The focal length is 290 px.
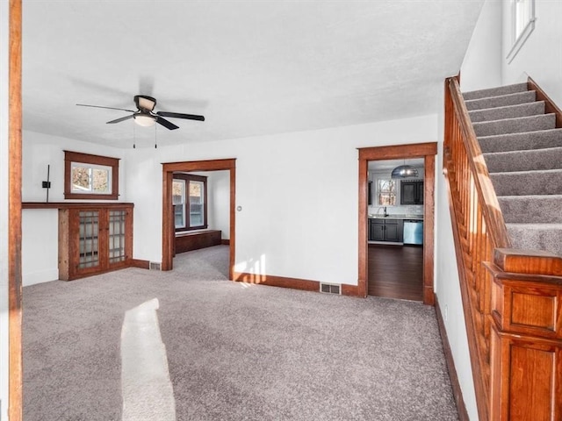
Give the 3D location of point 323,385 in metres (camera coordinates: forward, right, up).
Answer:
(2.10, 0.31, -1.26)

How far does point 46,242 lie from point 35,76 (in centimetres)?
334

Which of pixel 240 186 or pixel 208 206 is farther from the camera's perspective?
pixel 208 206

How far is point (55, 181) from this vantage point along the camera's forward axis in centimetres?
512

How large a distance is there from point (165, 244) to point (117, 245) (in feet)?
3.44

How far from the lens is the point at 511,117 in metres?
2.79

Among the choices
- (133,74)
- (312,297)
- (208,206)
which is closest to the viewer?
(133,74)

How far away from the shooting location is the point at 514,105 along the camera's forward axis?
2.81 m

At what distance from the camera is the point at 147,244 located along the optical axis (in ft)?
19.7

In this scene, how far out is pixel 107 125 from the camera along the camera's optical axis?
446 cm

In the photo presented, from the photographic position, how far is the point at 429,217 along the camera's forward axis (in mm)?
3830

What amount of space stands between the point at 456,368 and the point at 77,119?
515 cm

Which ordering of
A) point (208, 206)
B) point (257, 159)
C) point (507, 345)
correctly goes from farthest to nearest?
point (208, 206), point (257, 159), point (507, 345)

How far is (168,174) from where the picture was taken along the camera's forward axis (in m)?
5.86

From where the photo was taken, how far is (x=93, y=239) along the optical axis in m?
5.41

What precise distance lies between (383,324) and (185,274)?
3640 mm

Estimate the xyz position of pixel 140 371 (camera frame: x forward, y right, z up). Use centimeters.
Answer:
(226, -109, -125)

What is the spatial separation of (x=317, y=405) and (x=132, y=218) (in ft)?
18.2

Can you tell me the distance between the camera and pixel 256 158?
4961 millimetres

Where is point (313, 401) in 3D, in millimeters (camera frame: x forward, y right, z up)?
(1934, 219, -1268)

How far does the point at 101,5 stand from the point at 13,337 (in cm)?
190

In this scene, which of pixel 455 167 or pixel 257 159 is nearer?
pixel 455 167

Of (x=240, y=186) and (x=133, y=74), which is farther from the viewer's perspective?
(x=240, y=186)
